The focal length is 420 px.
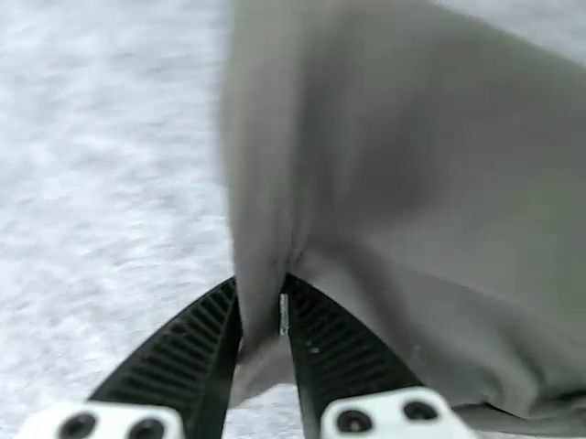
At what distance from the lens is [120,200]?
13.2 cm

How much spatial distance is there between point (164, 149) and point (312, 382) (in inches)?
3.06

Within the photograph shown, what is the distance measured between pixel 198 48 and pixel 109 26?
0.072ft

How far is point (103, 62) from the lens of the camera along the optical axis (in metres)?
0.11

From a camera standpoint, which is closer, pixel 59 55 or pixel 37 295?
pixel 59 55

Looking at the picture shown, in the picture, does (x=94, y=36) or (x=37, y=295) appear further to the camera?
(x=37, y=295)

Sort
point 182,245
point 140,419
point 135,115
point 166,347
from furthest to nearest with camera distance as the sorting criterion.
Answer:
point 182,245
point 135,115
point 166,347
point 140,419

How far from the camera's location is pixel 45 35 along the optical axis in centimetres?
10.5

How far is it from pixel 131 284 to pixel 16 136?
0.06 metres

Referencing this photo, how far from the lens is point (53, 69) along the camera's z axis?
110 millimetres

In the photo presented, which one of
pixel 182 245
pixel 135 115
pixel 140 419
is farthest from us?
pixel 182 245

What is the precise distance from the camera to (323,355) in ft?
0.29

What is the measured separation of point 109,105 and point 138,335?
9.3 centimetres

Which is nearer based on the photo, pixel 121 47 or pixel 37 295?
pixel 121 47

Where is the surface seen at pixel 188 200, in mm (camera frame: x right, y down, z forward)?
(-30, -5, 133)

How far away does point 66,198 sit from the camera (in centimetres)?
13.1

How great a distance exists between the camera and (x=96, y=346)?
16.9cm

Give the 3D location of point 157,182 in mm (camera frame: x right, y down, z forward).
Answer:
(-38, -10, 129)

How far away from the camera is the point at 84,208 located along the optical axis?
0.13m

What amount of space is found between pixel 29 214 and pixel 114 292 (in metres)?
0.04

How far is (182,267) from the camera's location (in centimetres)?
14.8

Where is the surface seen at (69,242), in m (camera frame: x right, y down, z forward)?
(-0.072, 0.009, 0.141)

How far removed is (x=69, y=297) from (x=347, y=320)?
0.11 m
